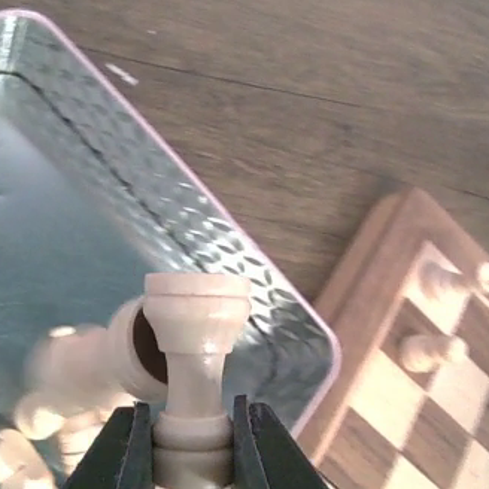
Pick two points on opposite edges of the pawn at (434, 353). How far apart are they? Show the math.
Real span ≈ 2.7 cm
Edges: (400, 353), (467, 353)
Span in the image = 467 - 400 = 67 px
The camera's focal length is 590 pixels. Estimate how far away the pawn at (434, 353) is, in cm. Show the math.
Distance from the camera = focal length × real span / span in the image = 590 × 2.7 / 67 = 23.8 cm
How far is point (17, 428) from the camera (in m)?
0.204
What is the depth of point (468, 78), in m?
0.362
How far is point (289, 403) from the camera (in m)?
0.213
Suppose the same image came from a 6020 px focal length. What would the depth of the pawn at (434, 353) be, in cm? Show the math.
Distance from the camera = focal length × real span / span in the image = 6020 × 2.7 / 67 = 242.6 cm
